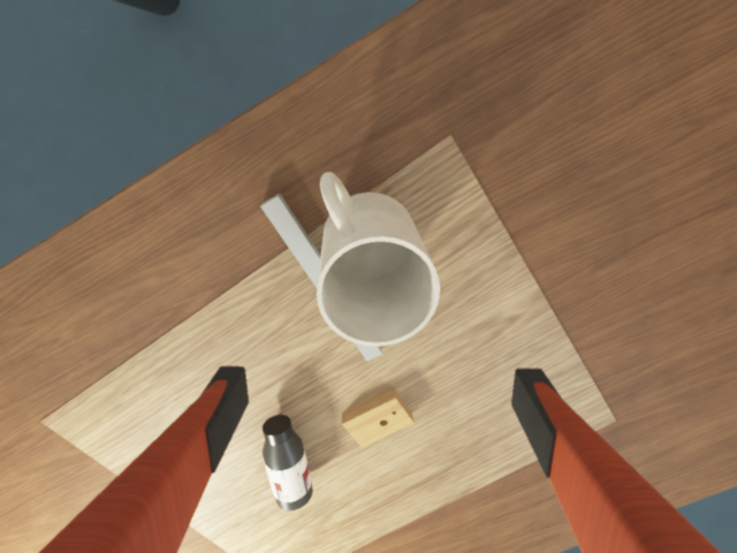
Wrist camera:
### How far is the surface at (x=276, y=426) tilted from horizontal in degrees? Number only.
90

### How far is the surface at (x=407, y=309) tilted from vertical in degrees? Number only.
0

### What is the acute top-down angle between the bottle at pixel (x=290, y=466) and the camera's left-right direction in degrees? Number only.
84

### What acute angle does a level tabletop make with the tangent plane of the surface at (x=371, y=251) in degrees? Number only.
0

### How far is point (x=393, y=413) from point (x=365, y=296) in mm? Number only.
162

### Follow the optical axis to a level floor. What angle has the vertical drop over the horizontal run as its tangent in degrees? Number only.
64

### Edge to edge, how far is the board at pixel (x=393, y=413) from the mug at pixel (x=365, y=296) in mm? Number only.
132

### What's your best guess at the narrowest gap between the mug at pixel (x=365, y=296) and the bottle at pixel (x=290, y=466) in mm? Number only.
171

